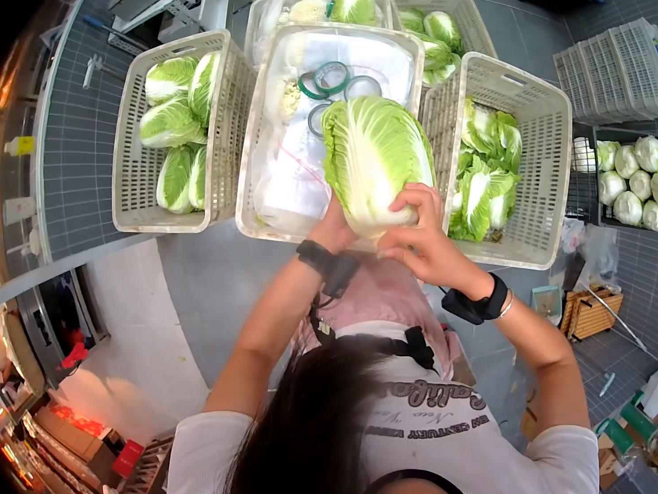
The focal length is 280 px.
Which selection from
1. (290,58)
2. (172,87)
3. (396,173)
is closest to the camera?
(396,173)

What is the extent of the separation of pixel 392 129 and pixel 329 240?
0.196m

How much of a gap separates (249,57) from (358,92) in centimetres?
68.5

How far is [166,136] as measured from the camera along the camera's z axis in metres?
0.758

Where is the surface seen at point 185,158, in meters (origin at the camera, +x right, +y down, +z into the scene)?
(-0.553, -0.334, 0.899)

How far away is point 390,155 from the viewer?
307 mm

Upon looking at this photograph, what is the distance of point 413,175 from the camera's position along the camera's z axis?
0.303 meters

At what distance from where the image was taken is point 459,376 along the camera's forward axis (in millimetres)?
1404

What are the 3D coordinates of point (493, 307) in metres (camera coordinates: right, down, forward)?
(0.203, 0.076, 0.291)

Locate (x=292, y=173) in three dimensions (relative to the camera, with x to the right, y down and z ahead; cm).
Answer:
(-9.8, -19.1, 69.4)

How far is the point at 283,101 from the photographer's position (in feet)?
2.100

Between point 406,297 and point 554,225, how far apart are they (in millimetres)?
601

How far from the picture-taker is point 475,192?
0.908 meters

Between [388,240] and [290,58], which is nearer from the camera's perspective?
[388,240]

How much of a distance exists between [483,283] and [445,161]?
21.10 inches

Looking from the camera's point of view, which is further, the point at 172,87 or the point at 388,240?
the point at 172,87

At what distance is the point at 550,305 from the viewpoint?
1403 millimetres

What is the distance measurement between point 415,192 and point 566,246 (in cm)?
186.9

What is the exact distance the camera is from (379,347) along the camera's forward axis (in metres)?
0.383

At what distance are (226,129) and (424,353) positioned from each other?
791 millimetres

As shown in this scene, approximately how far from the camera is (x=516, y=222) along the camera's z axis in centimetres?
87.9

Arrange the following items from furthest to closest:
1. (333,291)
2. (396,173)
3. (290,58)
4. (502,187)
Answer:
(502,187)
(290,58)
(333,291)
(396,173)
